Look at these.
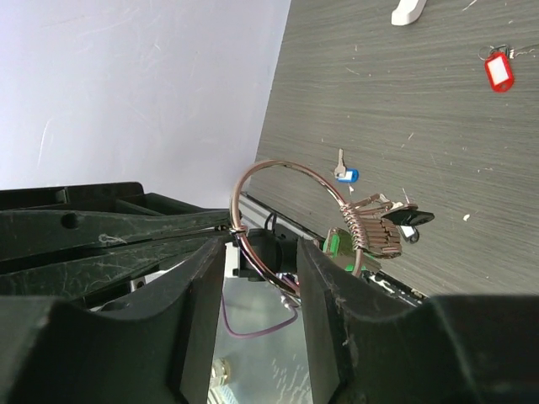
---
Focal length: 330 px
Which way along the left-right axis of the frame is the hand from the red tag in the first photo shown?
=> left
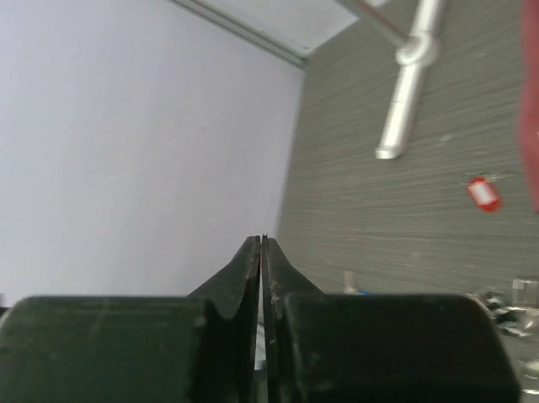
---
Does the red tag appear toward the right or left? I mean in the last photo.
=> right
